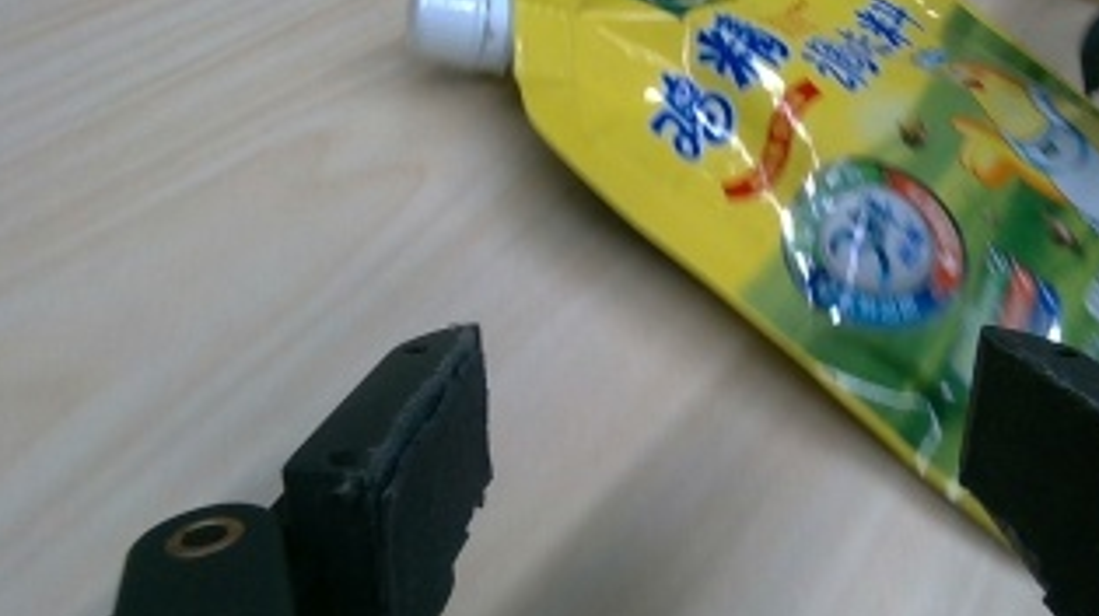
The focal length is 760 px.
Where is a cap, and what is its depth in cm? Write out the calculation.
Location: (456, 36)
Opposite edges: (411, 11), (508, 27)
Span in pixels = sqrt((508 - 411)**2 + (27 - 11)**2) = 98 px
Physical span ~ 2.2 cm
Distance = focal length * physical span / span in pixels = 760 * 2.2 / 98 = 17.1 cm
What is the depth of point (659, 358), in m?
0.168
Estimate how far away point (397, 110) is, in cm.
18.3
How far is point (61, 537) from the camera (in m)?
0.126
